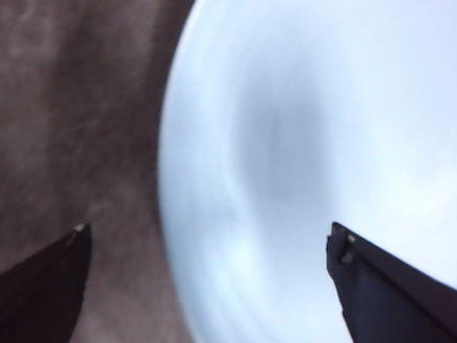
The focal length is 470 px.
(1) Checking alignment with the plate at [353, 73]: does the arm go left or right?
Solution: Right!
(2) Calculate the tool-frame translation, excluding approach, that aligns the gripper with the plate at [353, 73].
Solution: 5.1 centimeters to the right, 3.7 centimeters up
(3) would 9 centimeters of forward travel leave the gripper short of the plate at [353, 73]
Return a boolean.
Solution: false
